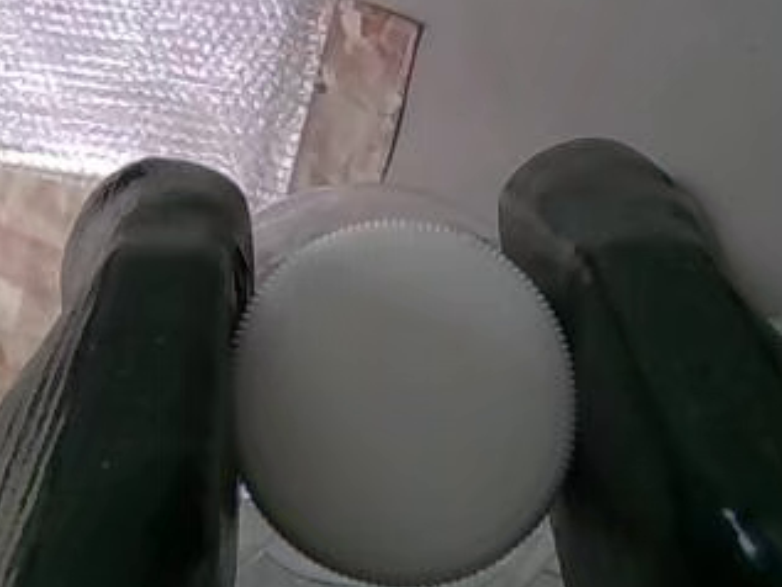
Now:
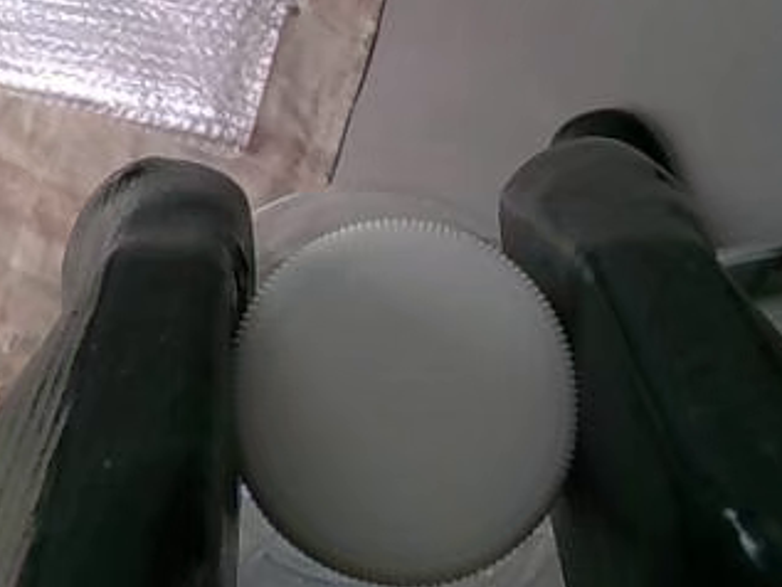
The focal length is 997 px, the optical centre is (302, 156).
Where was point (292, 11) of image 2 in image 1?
[319, 88]
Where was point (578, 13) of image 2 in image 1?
[602, 82]
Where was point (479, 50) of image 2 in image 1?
[505, 121]
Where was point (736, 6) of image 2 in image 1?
[760, 70]
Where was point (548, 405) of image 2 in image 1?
on the gripper
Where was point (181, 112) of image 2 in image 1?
hidden
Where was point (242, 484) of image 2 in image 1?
on the gripper
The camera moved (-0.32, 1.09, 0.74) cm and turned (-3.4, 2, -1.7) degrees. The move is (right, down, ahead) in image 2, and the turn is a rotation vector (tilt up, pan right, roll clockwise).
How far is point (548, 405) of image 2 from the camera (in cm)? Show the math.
Same point in image 1: it moves with the camera, so can't triangulate
Depth by eye ≈ 7.5 cm
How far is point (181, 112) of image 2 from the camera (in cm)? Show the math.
Same point in image 1: hidden, so can't triangulate
Depth by eye ≈ 65.7 cm
